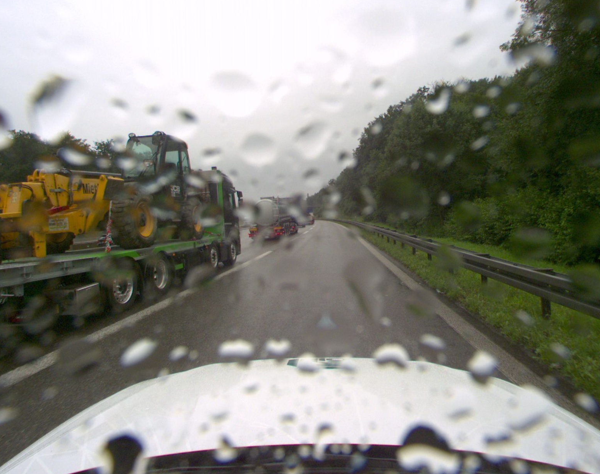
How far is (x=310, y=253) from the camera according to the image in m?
15.5

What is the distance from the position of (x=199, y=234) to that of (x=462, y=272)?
6.82 meters

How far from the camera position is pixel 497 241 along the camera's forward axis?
17206 mm

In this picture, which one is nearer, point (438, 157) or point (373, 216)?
point (438, 157)

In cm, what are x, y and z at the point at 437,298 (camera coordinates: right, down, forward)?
(250, 109, 683)

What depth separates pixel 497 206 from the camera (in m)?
16.5

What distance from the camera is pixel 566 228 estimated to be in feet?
39.6

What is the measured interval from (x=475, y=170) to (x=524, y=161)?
18002mm

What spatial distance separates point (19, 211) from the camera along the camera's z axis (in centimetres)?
544

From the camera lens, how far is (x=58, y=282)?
4.84 metres

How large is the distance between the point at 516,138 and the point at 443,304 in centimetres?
1165

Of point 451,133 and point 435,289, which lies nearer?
point 435,289

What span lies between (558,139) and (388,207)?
40.8 meters

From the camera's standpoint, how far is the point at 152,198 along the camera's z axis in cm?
805

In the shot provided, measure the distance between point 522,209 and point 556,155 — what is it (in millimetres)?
2214

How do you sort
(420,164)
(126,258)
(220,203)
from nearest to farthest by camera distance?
1. (126,258)
2. (220,203)
3. (420,164)

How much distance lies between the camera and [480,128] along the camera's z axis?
1103 inches

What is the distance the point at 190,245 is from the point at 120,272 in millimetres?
2890

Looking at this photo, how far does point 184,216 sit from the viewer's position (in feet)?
31.5

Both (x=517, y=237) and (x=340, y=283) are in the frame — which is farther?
(x=517, y=237)

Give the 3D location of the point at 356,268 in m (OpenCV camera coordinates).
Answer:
(1.61, 0.87, 10.64)

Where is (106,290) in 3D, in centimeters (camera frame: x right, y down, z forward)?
(-290, 78, 581)

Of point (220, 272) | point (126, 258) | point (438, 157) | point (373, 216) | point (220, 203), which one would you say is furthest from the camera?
point (373, 216)
